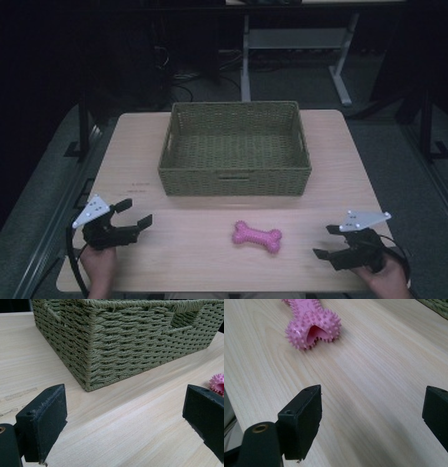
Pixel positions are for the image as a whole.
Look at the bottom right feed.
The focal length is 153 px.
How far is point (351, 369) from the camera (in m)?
0.158
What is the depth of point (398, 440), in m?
0.124
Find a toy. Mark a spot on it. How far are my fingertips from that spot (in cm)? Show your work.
Where the fingertips would meet: at (369, 391), depth ≈ 11.2 cm
Toy: at (311, 320), depth ≈ 15.5 cm
Ahead = object depth - fingertip depth = 15.5 - 11.2 = 4.3 cm
Right of the fingertips ≈ -5.6 cm
Down from the fingertips ≈ -7.0 cm
Total distance = √(ahead² + right² + down²) = √(4.3² + (-5.6)² + (-7.0)²) = 9.9 cm
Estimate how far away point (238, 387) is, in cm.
15.7
